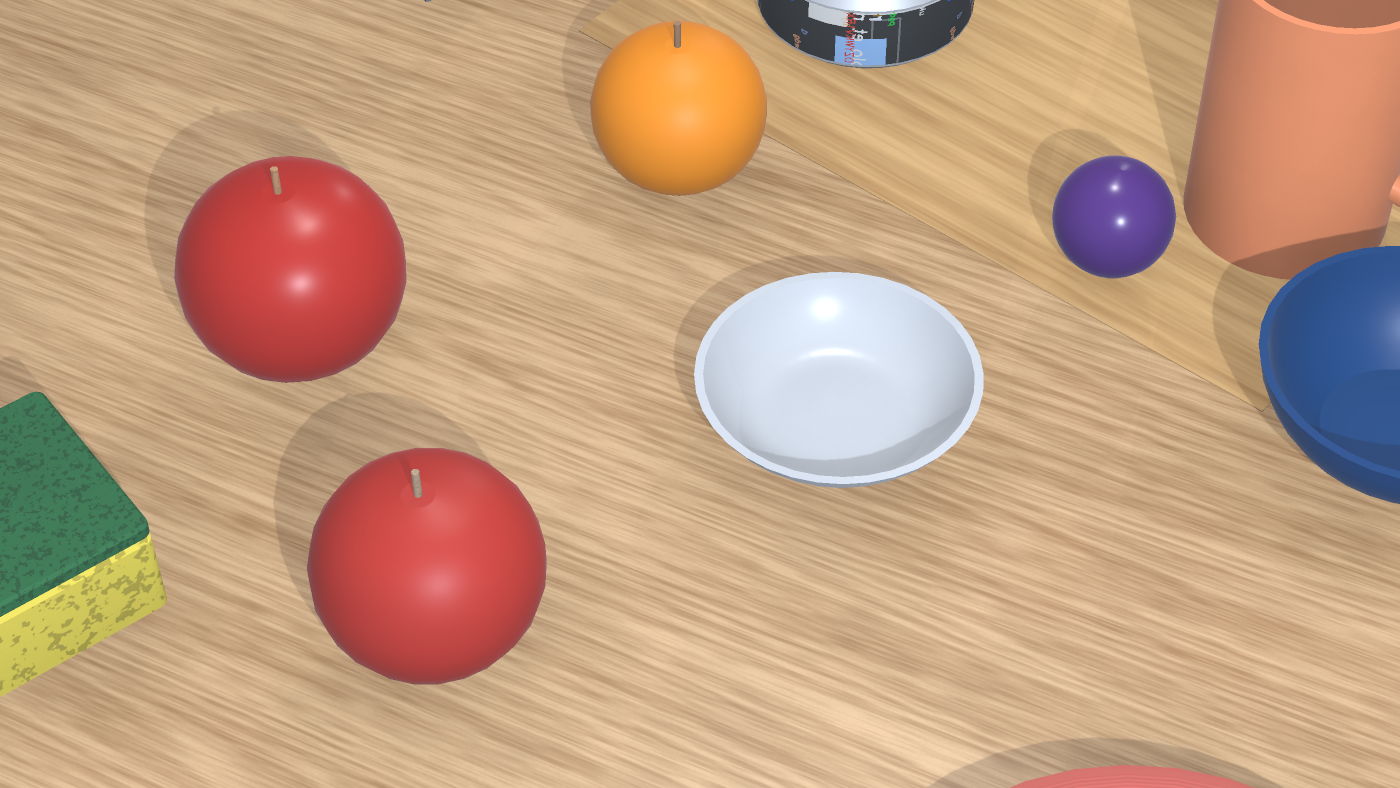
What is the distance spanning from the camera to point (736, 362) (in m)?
0.879

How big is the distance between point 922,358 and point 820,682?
5.27 inches

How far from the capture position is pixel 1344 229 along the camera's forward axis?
0.903 meters

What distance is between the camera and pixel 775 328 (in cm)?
88.9

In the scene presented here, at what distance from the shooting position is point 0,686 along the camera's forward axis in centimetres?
79.6

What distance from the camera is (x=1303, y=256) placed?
910 millimetres

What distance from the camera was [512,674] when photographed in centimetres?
80.6

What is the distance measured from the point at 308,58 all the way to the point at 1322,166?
38.6 centimetres

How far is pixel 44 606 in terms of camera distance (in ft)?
2.581

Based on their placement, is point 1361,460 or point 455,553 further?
point 1361,460

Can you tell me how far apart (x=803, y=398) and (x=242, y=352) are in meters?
0.187

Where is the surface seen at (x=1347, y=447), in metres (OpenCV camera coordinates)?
(0.214, 0.018, 0.860)

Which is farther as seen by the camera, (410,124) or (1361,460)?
(410,124)

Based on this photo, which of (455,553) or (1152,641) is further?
(1152,641)

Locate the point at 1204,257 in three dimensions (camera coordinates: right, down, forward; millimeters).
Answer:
(180, -49, 927)

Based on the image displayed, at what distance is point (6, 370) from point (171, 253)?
0.246 feet

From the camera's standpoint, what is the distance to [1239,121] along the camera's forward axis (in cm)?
88.3
